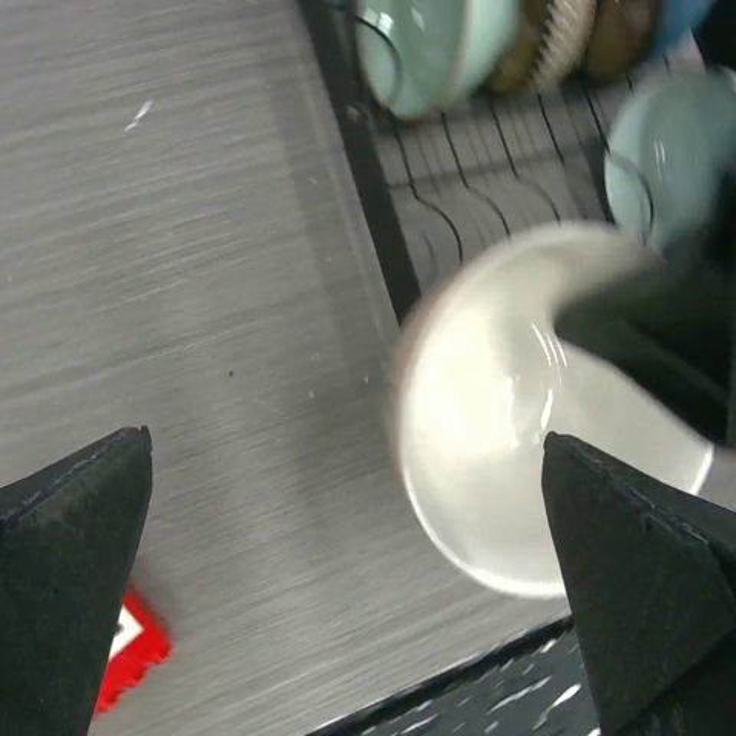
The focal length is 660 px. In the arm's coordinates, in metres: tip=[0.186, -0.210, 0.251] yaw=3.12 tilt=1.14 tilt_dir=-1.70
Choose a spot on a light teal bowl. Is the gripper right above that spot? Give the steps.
Light teal bowl: at (425, 65)
Spot straight below the gripper: (255, 506)
Error right in the picture ≈ 0.088 m
Error up in the picture ≈ 0.265 m
Picture right, in the arm's axes = (cos(yaw), sin(yaw)) = (cos(3.12), sin(3.12)) = (-1.000, 0.022)
Picture up, in the arm's axes = (-sin(yaw), cos(yaw)) = (-0.022, -1.000)
Move = error right * picture right + error up * picture up = 0.088 * (-1.000, 0.022) + 0.265 * (-0.022, -1.000) = (-0.094, -0.263) m
Goal = tip + move = (0.186, -0.210) + (-0.094, -0.263) = (0.092, -0.473) m
Distance to move = sqrt((-0.094)^2 + (-0.263)^2) = 0.279 m
Lined up (within 0.02 m)? 0.279 >= 0.02, so no
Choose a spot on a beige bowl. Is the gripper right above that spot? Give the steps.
Beige bowl: at (497, 387)
Spot straight below the gripper: (255, 506)
Error right in the picture ≈ 0.078 m
Error up in the picture ≈ 0.038 m
Picture right, in the arm's axes = (cos(yaw), sin(yaw)) = (cos(3.12), sin(3.12)) = (-1.000, 0.022)
Picture up, in the arm's axes = (-sin(yaw), cos(yaw)) = (-0.022, -1.000)
Move = error right * picture right + error up * picture up = 0.078 * (-1.000, 0.022) + 0.038 * (-0.022, -1.000) = (-0.079, -0.036) m
Goal = tip + move = (0.186, -0.210) + (-0.079, -0.036) = (0.107, -0.246) m
Distance to move = sqrt((-0.079)^2 + (-0.036)^2) = 0.087 m
Lined up (within 0.02 m)? 0.087 >= 0.02, so no
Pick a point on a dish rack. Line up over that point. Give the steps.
Dish rack: at (479, 172)
Spot straight below the gripper: (255, 506)
Error right in the picture ≈ 0.137 m
Error up in the picture ≈ 0.220 m
Picture right, in the arm's axes = (cos(yaw), sin(yaw)) = (cos(3.12), sin(3.12)) = (-1.000, 0.022)
Picture up, in the arm's axes = (-sin(yaw), cos(yaw)) = (-0.022, -1.000)
Move = error right * picture right + error up * picture up = 0.137 * (-1.000, 0.022) + 0.220 * (-0.022, -1.000) = (-0.142, -0.217) m
Goal = tip + move = (0.186, -0.210) + (-0.142, -0.217) = (0.044, -0.427) m
Distance to move = sqrt((-0.142)^2 + (-0.217)^2) = 0.259 m
Lined up before moving (within 0.02 m)? 0.259 >= 0.02, so no
